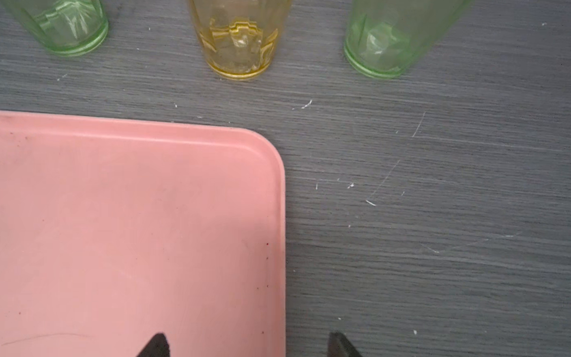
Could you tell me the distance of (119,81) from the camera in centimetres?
20.9

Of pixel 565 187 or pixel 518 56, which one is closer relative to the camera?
pixel 565 187

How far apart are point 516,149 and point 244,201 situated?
0.217 m

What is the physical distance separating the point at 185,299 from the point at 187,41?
200 millimetres

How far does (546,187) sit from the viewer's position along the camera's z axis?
22.9 centimetres

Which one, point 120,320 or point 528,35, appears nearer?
point 120,320

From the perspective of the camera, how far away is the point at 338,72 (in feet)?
0.799

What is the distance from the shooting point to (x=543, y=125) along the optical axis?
252mm

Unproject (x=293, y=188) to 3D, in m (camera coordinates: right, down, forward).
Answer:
(0.004, 0.007, 0.197)

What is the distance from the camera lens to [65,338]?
0.139 meters

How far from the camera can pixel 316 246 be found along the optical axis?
18.3cm

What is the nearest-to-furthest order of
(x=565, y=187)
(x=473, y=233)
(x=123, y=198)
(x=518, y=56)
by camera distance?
(x=123, y=198) → (x=473, y=233) → (x=565, y=187) → (x=518, y=56)

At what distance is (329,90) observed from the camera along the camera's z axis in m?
0.235

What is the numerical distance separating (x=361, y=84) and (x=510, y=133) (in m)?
0.123

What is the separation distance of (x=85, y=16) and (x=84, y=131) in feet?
0.292

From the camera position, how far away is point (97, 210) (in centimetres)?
16.8

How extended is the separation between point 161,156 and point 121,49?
0.107m

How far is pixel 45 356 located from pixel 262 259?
13.4 centimetres

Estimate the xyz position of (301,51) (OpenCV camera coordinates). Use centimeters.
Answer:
(1.2, -10.5, 24.7)

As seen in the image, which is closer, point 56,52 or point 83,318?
point 83,318

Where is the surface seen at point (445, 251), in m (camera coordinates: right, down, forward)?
(0.106, 0.047, 0.197)

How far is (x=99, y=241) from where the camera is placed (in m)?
0.161

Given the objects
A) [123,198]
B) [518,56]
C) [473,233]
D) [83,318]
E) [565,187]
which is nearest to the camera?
[83,318]
